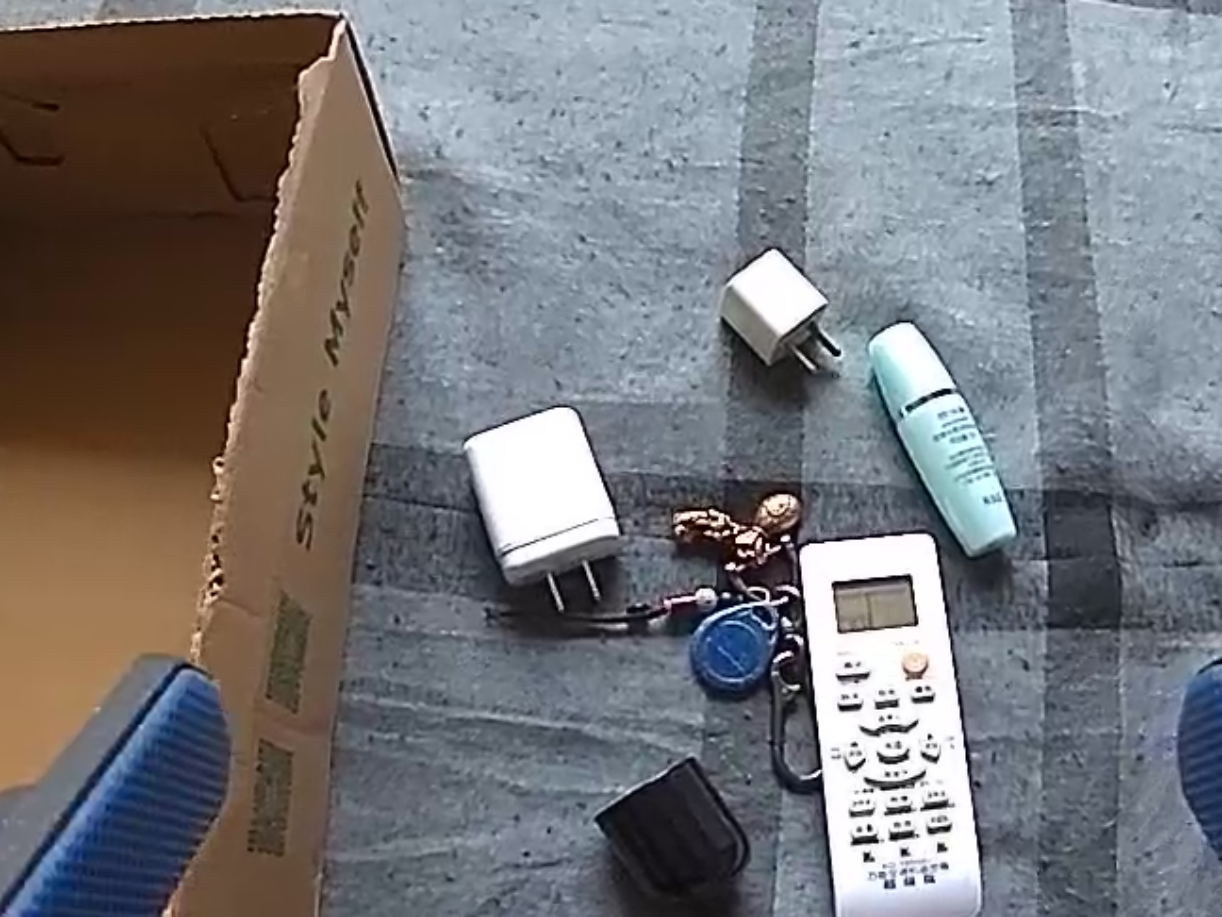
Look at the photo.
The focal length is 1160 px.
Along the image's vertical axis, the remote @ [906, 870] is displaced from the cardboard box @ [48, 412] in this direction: down.
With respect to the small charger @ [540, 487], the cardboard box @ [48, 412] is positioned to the left in the frame.
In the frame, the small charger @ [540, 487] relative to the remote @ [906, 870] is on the left.
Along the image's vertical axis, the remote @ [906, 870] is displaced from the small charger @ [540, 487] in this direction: down.
